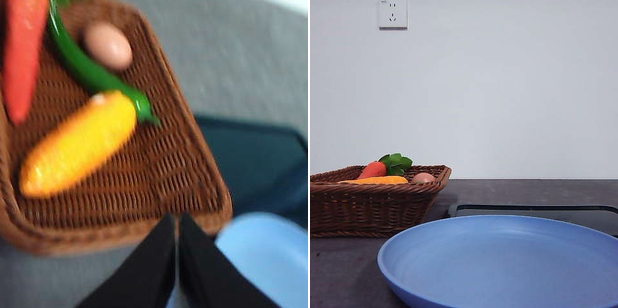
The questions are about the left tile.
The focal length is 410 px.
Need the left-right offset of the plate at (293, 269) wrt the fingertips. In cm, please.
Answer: right 12.1cm
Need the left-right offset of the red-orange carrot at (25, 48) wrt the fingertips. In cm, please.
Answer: left 13.6cm
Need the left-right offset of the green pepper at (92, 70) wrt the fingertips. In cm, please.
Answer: left 8.6cm
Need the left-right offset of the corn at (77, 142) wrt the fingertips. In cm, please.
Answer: left 7.9cm
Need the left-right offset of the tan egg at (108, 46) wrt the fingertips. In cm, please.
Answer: left 7.5cm
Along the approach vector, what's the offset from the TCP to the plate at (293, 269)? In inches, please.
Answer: 9.8in
